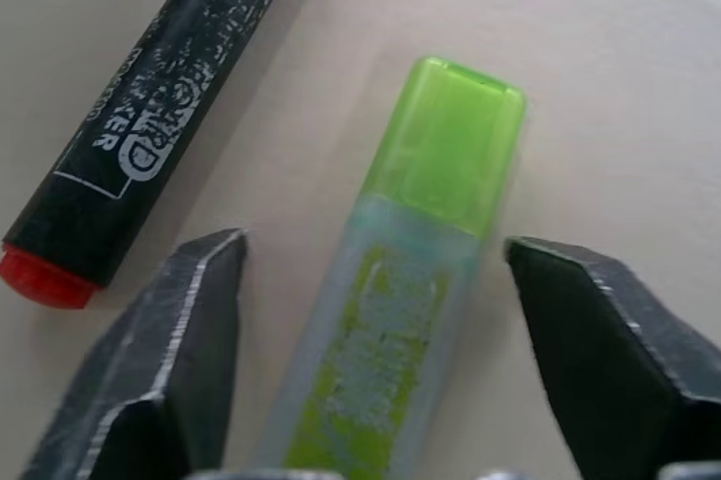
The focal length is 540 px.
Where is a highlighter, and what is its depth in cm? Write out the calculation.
Position in the image: (404, 312)
Endpoints: (333, 260), (462, 311)
Size in pixels = √((462 - 333)² + (311 - 260)²) = 139 px
Physical size ≈ 2.5 cm
Distance from the camera = focal length × physical size / size in pixels = 540 × 2.5 / 139 = 9.7 cm
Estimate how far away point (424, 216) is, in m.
0.10
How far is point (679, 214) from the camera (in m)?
0.12
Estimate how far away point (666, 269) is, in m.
0.11
